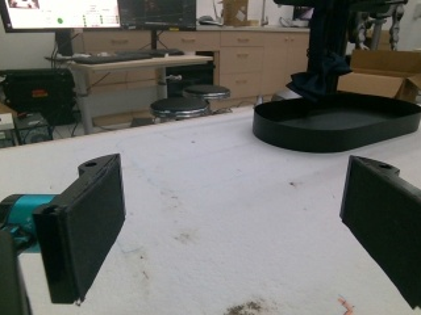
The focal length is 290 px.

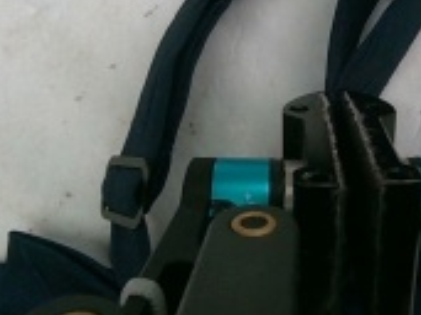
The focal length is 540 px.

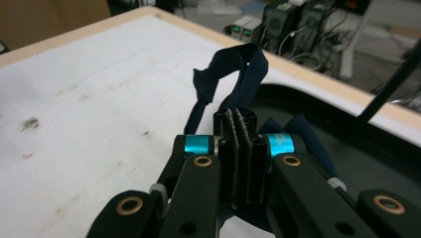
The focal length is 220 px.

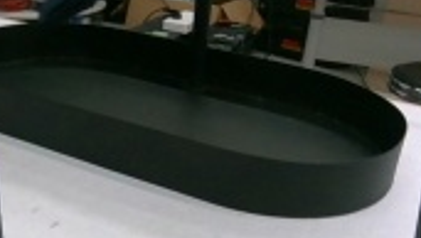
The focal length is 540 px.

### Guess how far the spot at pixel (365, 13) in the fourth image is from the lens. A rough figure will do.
about 2.4 m

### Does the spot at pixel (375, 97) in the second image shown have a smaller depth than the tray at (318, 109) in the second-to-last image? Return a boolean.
true

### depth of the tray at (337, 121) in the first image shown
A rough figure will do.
about 0.5 m

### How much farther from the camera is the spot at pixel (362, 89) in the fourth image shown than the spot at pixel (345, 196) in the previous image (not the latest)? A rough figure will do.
0.3 m

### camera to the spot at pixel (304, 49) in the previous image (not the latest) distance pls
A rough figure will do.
about 1.7 m

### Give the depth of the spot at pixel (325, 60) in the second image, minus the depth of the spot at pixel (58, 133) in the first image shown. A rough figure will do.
-2.1 m

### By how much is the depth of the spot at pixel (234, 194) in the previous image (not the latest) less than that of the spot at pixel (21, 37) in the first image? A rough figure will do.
2.4 m

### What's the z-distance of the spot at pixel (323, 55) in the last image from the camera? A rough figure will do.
about 1.9 m

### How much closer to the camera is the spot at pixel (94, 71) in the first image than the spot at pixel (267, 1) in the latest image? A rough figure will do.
1.5 m

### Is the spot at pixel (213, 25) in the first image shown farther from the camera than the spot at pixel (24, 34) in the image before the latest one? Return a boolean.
true

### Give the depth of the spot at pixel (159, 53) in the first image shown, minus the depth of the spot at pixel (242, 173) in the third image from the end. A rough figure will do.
1.6 m

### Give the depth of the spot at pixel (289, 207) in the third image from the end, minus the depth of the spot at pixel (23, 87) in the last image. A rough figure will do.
-0.3 m

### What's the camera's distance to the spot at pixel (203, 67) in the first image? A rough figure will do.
about 2.2 m

